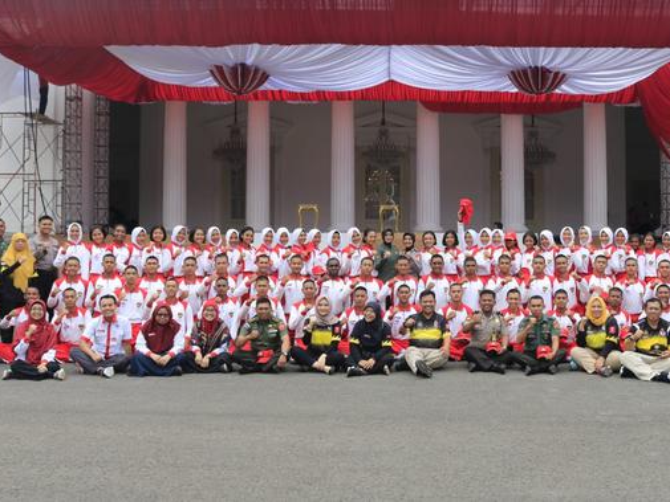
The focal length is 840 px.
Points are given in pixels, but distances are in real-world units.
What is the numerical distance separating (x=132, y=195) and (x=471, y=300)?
16630 mm

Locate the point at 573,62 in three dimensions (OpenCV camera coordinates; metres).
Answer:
(4.18, -3.30, 14.61)

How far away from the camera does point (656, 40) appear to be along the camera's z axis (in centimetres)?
1255

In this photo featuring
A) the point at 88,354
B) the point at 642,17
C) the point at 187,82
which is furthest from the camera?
the point at 187,82

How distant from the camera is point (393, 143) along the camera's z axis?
2319 cm

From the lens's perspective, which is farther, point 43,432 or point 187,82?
point 187,82

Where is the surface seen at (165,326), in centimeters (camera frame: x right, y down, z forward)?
(-182, 81, 914)

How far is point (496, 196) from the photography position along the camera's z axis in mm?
23644

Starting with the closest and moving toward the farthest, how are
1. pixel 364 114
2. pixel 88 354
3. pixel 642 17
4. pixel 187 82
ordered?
pixel 88 354, pixel 642 17, pixel 187 82, pixel 364 114

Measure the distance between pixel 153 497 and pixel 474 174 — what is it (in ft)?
66.3

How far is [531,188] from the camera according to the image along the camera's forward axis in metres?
23.9

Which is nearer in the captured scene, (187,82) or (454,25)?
(454,25)

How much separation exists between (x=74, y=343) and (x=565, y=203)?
1742 centimetres

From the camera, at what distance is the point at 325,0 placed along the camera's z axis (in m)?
12.5

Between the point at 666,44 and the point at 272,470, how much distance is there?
1037 centimetres

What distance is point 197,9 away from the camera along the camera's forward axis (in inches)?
488

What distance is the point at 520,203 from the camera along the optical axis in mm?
19216

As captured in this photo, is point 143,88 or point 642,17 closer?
point 642,17

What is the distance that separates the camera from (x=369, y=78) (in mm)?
15253

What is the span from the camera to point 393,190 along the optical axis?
77.2 feet

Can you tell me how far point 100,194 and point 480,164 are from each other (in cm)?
1035

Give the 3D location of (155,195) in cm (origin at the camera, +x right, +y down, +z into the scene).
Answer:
(-515, -161, 2459)

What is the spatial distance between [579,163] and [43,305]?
18.0 m
